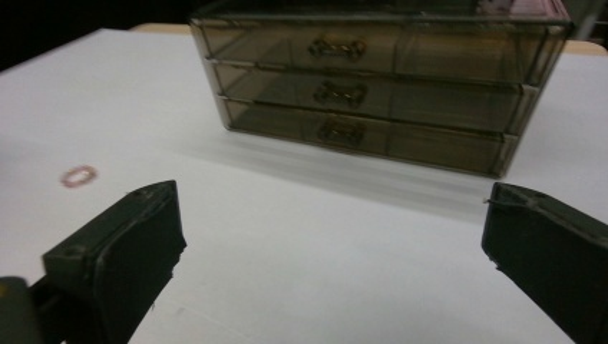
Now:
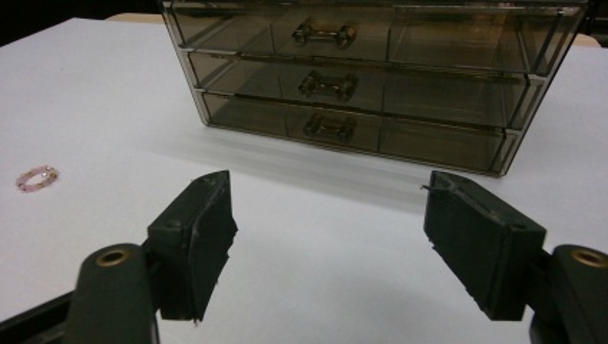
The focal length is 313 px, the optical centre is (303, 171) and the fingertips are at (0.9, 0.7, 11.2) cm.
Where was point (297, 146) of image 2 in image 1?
[311, 149]
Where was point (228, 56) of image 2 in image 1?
[248, 67]
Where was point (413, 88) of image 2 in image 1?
[418, 96]
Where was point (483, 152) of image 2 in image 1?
[485, 156]
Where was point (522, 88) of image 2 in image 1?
[517, 97]
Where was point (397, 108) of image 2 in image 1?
[404, 114]
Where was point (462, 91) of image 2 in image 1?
[464, 99]
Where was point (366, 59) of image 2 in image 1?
[375, 70]
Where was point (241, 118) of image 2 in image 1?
[260, 123]
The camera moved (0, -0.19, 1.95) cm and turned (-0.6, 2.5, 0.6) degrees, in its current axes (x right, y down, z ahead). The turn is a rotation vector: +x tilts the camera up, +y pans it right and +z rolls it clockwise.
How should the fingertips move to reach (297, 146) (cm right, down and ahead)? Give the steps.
Same point in image 1: (311, 149)
Lens distortion: small
Corrected for the turn = (311, 149) rotated by (0.6, -2.5, -0.6) degrees = (297, 146)
Shift in x = 297 - 297 = 0 px, too small to triangulate
Estimated depth ≈ 24.4 cm
Right of the camera = (x - centre x) × depth / focal length = (297 - 303) × 24.4 / 313 = -0.5 cm
Down from the camera = (y - centre y) × depth / focal length = (146 - 171) × 24.4 / 313 = -1.9 cm
Offset = (right, down, depth) - fingertips = (-0.5, -1.9, 24.4) - (0.9, 0.7, 11.2) = (-1.4, -2.6, 13.2) cm
Between the fingers? no
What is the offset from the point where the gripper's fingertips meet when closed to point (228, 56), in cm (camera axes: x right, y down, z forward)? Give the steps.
Same point in image 1: (248, 67)
Lens distortion: small
Corrected for the turn = (248, 67) rotated by (0.6, -2.5, -0.6) degrees = (232, 63)
Shift in y = 63 - 56 = 7 px, too small to triangulate
Estimated depth ≈ 21.5 cm
Right of the camera = (x - centre x) × depth / focal length = (228 - 303) × 21.5 / 313 = -5.2 cm
Down from the camera = (y - centre y) × depth / focal length = (56 - 171) × 21.5 / 313 = -7.9 cm
Offset = (right, down, depth) - fingertips = (-5.2, -7.9, 21.5) - (0.9, 0.7, 11.2) = (-6.1, -8.6, 10.3) cm
Between the fingers? no
